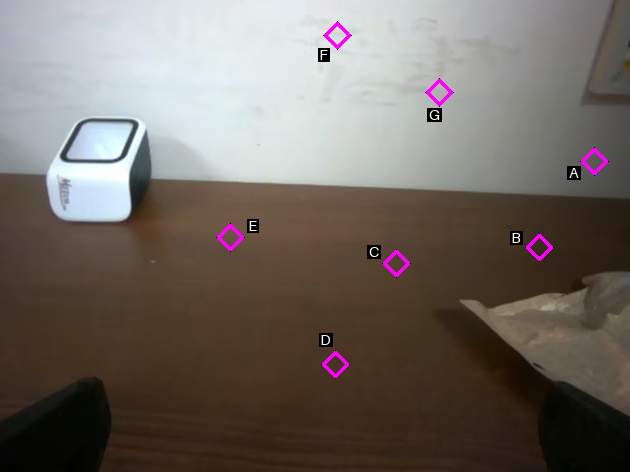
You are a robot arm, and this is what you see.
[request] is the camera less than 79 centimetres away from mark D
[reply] yes
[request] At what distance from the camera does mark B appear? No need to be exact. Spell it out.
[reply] fifty centimetres
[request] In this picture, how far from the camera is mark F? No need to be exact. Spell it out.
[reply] fifty-four centimetres
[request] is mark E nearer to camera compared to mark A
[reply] yes
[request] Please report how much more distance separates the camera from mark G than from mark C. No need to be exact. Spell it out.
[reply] eleven centimetres
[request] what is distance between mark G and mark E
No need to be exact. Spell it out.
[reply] thirty-two centimetres
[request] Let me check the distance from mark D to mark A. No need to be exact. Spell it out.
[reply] fifty centimetres
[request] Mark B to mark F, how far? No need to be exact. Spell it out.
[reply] thirty-four centimetres
